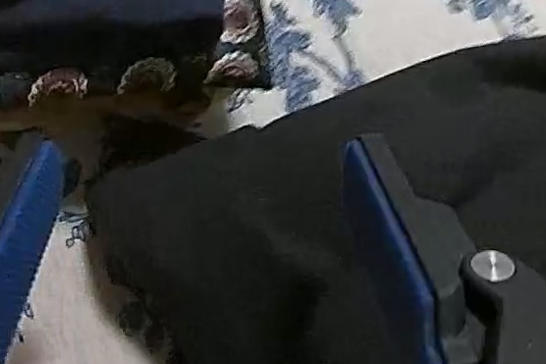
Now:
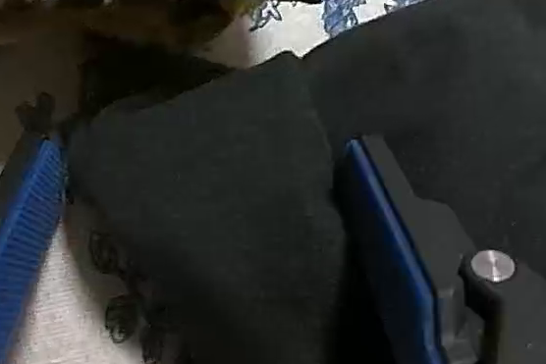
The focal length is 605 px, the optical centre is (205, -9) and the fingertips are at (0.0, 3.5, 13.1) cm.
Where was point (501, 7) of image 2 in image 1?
[424, 87]
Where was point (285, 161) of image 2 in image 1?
[249, 203]
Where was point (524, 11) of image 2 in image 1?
[441, 91]
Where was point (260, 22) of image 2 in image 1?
[235, 105]
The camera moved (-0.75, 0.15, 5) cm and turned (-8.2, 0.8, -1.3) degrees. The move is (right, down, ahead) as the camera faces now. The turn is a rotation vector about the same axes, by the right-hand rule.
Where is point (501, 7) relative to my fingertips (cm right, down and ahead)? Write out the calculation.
In image 1: (424, 87)
Lens distortion: too large to triangulate
Estimated depth ≈ 13.9 cm
Right of the camera ≈ 7.4 cm
Down from the camera ≈ 0.4 cm
Offset = (right, down, depth) - fingertips = (7.4, 0.4, 13.9) - (0.0, 3.5, 13.1) = (7.4, -3.1, 0.8) cm
Between the fingers? no
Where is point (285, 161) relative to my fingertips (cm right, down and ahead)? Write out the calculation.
In image 1: (249, 203)
Lens distortion: too large to triangulate
Estimated depth ≈ 11.8 cm
Right of the camera = (x - centre x) × depth / focal length = (285 - 205) × 11.8 / 605 = 1.6 cm
Down from the camera = (y - centre y) × depth / focal length = (161 - (-9)) × 11.8 / 605 = 3.3 cm
Offset = (right, down, depth) - fingertips = (1.6, 3.3, 11.8) - (0.0, 3.5, 13.1) = (1.6, -0.2, -1.3) cm
Between the fingers? yes
